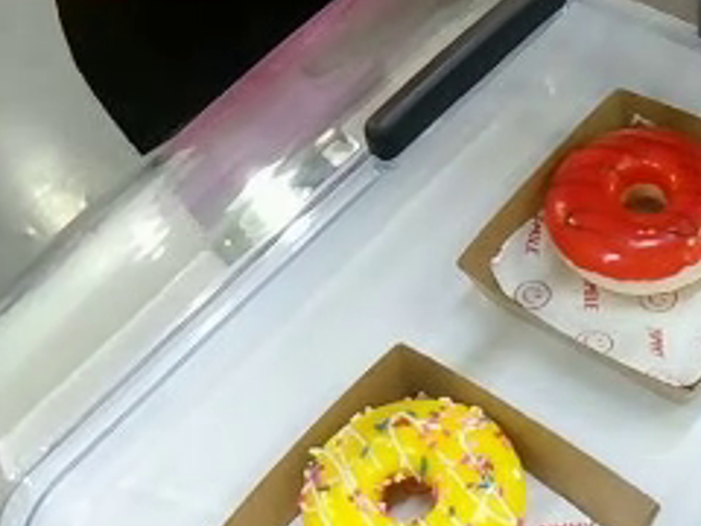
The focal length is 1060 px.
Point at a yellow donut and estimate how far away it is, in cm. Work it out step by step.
Pixel: (442, 451)
Edge pixels: (302, 504), (524, 504)
Size in pixels = 524 - 302 = 222 px
Physical size: about 9.1 cm
Depth = focal length * physical size / size in pixels = 1060 * 9.1 / 222 = 43.5 cm
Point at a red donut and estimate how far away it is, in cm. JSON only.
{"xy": [644, 208], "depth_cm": 50.2}
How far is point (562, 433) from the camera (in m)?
0.464
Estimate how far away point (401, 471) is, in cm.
43.3
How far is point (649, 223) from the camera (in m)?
0.489
